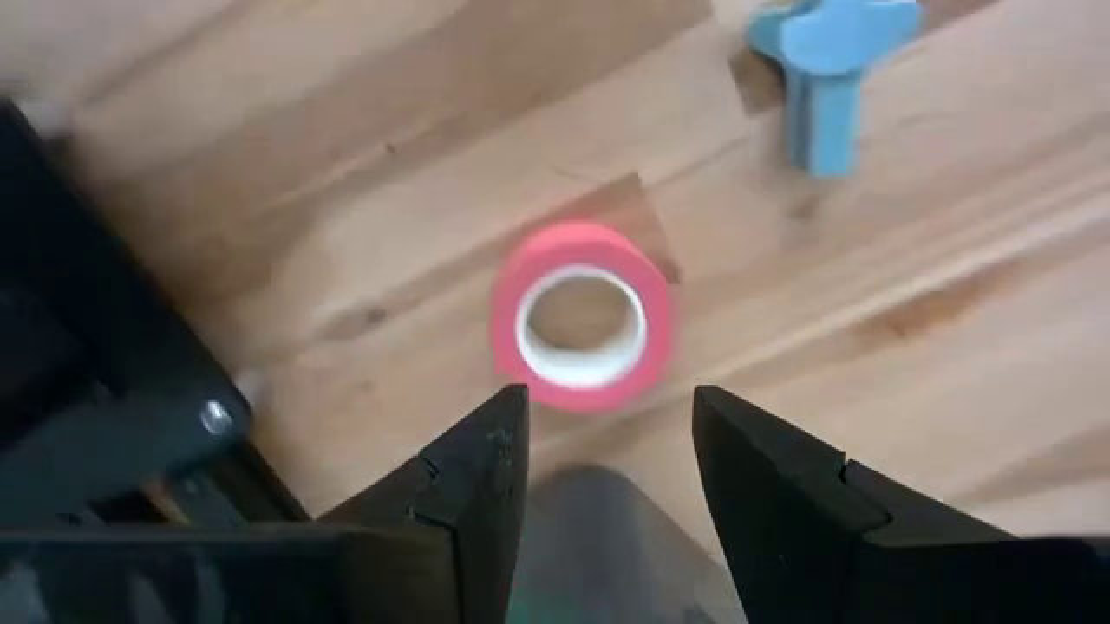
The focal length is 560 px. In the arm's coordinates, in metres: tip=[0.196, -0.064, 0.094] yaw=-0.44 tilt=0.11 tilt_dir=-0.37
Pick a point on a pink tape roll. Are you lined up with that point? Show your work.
Pink tape roll: pixel (581, 316)
Where the gripper would land: (555, 275)
Offset right in the picture ~ 0.010 m
Offset up in the picture ~ -0.016 m
Picture right, in the arm's axes = (cos(yaw), sin(yaw)) = (cos(-0.44), sin(-0.44)) = (0.905, -0.426)
Picture up, in the arm's axes = (-sin(yaw), cos(yaw)) = (0.426, 0.905)
Move = offset right * picture right + offset up * picture up = 0.010 * (0.905, -0.426) + (-0.016) * (0.426, 0.905) = (0.002, -0.019) m
Goal = tip + move = (0.196, -0.064) + (0.002, -0.019) = (0.198, -0.083) m
Length of the move = sqrt(0.002**2 + (-0.019)**2) = 0.019 m
Lined up (within 0.02 m)? 0.019 < 0.02, so yes
